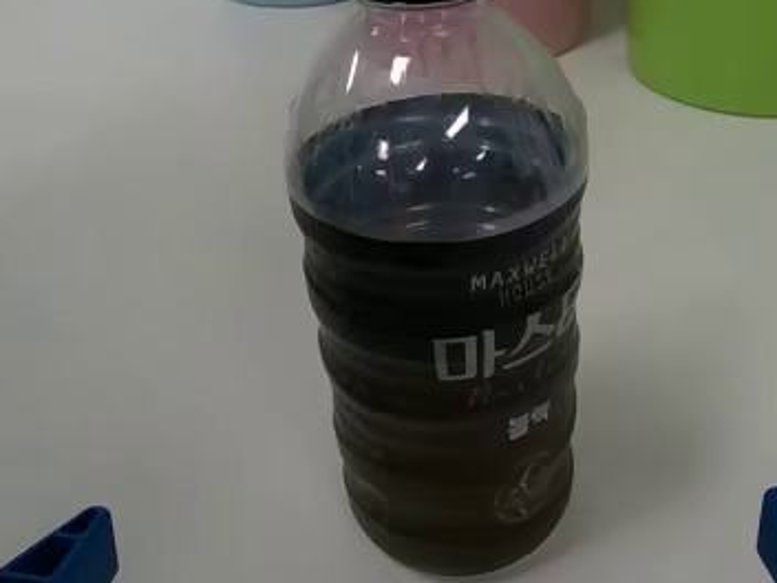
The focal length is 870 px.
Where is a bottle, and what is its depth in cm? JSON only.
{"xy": [435, 186], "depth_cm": 17.4}
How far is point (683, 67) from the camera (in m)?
0.462
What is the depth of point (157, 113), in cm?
50.5
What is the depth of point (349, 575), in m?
0.249
